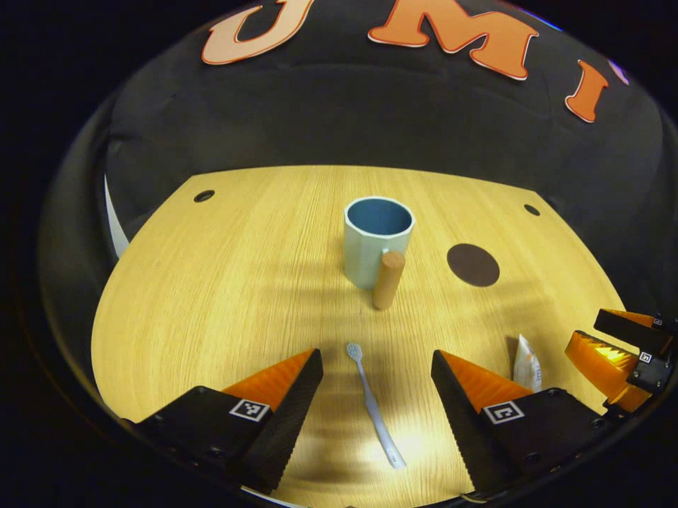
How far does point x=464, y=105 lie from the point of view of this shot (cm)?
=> ~36.3 centimetres.
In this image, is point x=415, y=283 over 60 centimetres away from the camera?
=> Nope.
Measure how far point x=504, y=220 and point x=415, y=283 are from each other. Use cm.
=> ~27.6 centimetres.
